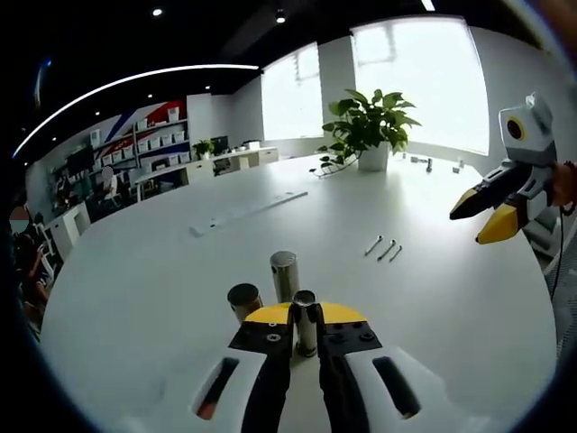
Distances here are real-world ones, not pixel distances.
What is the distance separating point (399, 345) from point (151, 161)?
5.372 m

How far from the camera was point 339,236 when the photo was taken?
11.12 inches

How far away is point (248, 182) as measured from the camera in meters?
0.669

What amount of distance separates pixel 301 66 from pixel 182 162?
3613 mm

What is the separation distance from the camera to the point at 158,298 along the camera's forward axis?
0.553 ft

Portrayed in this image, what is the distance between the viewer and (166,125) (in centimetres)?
357.8

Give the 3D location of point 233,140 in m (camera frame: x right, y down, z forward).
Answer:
(-2.066, -2.454, 5.286)

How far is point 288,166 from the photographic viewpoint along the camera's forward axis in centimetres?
94.4

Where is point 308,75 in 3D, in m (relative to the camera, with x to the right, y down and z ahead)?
(0.159, -2.620, 2.744)

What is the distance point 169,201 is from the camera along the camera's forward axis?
1.809ft

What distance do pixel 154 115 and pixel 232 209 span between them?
5.442 meters

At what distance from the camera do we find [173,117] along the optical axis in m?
3.653

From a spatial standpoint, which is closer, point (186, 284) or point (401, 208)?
point (186, 284)

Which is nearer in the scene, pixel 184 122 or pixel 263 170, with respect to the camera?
pixel 263 170

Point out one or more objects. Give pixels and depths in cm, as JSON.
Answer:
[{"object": "tallest pin", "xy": [283, 274], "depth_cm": 13.2}, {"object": "shorter pin", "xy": [243, 300], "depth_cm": 9.9}, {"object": "white power strip", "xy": [247, 211], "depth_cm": 40.4}, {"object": "potted plant", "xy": [369, 125], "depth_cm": 64.1}]

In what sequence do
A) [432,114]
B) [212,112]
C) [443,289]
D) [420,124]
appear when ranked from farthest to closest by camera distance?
[212,112] → [432,114] → [420,124] → [443,289]

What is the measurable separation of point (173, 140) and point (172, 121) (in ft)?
1.725

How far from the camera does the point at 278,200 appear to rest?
1.487ft
